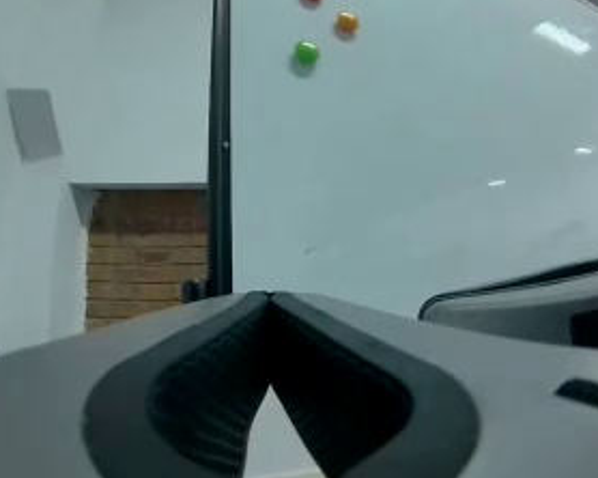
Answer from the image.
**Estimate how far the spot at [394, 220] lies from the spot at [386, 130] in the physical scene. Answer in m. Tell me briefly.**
That's roughly 0.094 metres.

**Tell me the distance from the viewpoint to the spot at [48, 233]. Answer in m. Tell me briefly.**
0.782 metres, roughly.

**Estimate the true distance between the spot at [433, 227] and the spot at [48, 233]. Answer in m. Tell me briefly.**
Straight line: 0.951 metres.

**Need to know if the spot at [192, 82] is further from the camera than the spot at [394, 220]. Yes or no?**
Yes.

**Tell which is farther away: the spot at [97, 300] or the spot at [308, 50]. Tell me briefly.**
The spot at [97, 300] is further away.

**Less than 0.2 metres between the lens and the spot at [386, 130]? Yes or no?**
No.

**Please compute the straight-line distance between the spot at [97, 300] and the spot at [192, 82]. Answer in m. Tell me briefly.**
Looks like 0.796 metres.

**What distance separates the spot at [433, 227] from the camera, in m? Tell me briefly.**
Roughly 0.321 metres.

